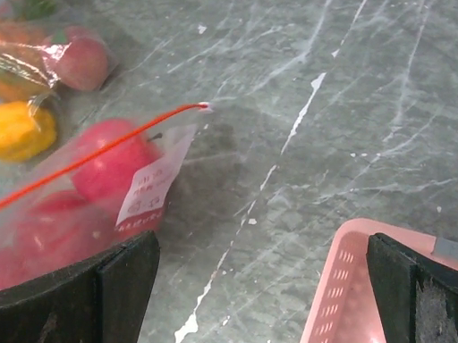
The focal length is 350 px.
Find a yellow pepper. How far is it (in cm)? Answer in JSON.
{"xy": [20, 129], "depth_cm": 43.2}
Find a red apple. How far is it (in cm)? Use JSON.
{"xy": [75, 54], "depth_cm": 42.0}
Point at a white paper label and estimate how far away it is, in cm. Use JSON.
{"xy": [147, 196], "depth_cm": 31.8}
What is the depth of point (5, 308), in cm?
6.7
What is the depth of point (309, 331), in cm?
24.2
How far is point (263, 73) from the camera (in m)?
0.399
